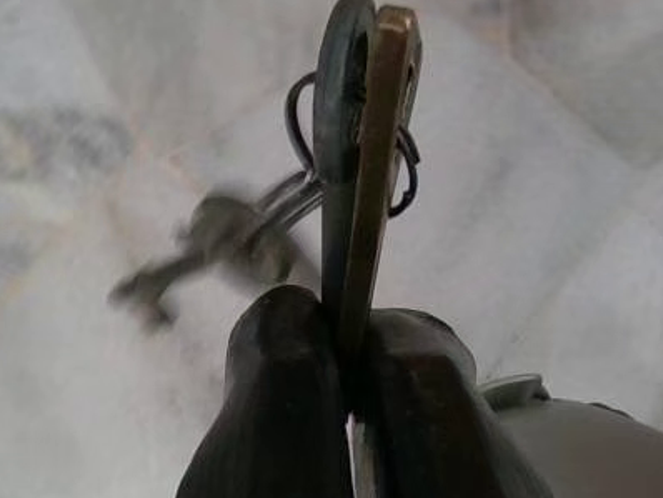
Say the depth of the point at [65, 177]. Tell me briefly.
=> Somewhere near 677 mm.
Along the viewing direction, how far away is the point at [40, 298]? Tell me briefly.
=> 669 mm.
What's the range from the camera to the point at [395, 89]? Tell me briefly.
=> About 75 mm.
The point at [40, 298] to the point at [10, 45], how far? Tell me briefly.
=> Looks like 266 mm.
Can you tell how far the point at [537, 62] is from the camera? Tell me briefly.
=> Looks like 669 mm.
